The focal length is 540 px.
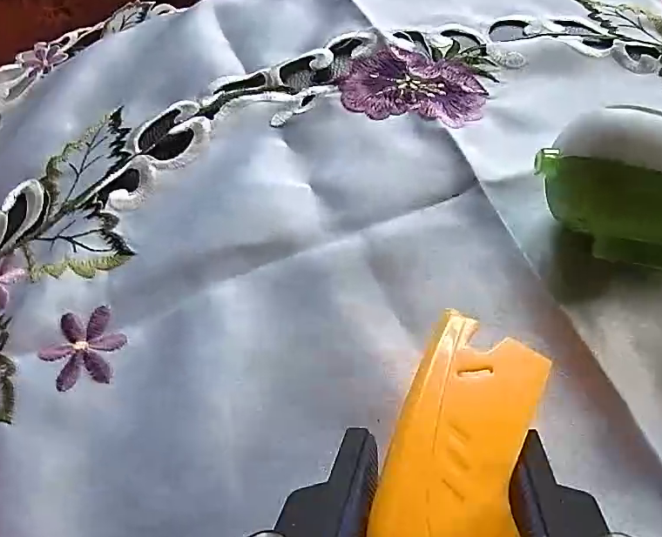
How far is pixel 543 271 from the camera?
14.7 cm

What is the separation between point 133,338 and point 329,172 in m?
0.083

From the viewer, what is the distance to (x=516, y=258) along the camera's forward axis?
151 millimetres

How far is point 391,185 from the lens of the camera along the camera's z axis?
0.173 m

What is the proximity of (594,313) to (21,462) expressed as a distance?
0.557ft

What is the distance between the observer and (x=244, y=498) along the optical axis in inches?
4.75

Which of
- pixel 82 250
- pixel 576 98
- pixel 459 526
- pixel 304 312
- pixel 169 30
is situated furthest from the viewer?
pixel 169 30

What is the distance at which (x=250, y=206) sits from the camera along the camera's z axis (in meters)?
0.175

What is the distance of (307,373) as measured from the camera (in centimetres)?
13.8

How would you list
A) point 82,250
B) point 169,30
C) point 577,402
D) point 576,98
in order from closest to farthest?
point 577,402, point 82,250, point 576,98, point 169,30

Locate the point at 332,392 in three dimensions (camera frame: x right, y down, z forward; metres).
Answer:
(0.000, 0.031, 0.134)

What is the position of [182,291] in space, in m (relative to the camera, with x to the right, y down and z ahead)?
(-0.045, 0.006, 0.158)

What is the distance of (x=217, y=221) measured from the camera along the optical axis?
172 mm

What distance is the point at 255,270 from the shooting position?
159mm

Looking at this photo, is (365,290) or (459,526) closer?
(459,526)

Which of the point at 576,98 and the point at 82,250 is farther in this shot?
the point at 576,98

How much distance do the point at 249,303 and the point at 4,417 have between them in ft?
0.276

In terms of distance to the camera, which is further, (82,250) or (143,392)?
(82,250)

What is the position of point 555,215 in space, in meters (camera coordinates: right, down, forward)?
(0.065, -0.016, 0.146)

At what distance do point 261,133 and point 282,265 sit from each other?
6.2 cm

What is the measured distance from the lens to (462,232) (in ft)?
0.522

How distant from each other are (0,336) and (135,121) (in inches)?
4.13

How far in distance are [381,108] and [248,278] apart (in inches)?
3.36
